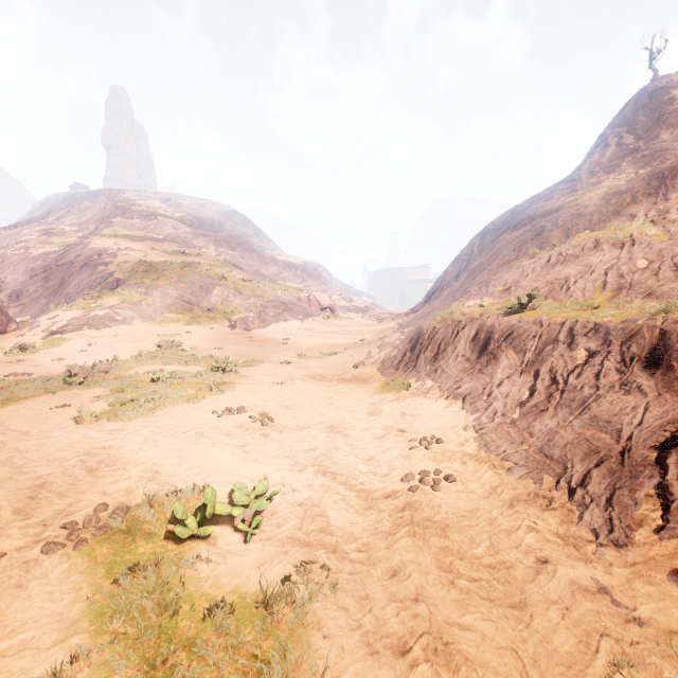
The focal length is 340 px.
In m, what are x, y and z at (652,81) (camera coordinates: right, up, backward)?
(26.84, 22.11, -29.06)

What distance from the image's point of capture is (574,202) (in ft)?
60.4

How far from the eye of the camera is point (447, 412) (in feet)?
23.8

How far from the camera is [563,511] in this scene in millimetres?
4066

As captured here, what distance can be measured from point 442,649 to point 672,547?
7.91 feet

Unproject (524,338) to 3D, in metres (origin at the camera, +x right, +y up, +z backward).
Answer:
(4.23, 0.01, -7.72)

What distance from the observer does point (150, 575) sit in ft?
11.1

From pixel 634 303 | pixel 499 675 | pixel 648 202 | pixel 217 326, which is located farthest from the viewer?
pixel 217 326

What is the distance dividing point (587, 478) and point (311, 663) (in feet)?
12.8

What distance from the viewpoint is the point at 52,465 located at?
19.2ft

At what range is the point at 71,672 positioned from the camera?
2.55 metres

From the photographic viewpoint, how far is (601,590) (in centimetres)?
308

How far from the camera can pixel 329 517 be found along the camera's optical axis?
441 centimetres

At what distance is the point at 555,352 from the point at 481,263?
1759 cm

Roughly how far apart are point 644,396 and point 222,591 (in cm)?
584

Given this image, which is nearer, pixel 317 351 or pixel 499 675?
pixel 499 675

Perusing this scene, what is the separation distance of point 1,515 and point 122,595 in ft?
8.81

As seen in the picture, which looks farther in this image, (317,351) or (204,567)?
(317,351)

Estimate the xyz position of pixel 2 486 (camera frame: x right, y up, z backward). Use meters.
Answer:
(-5.12, -2.25, -5.16)

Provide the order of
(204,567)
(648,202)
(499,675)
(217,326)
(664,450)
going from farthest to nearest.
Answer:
(217,326), (648,202), (664,450), (204,567), (499,675)

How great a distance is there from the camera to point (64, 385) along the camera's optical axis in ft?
36.7

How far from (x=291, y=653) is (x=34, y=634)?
2.25 metres
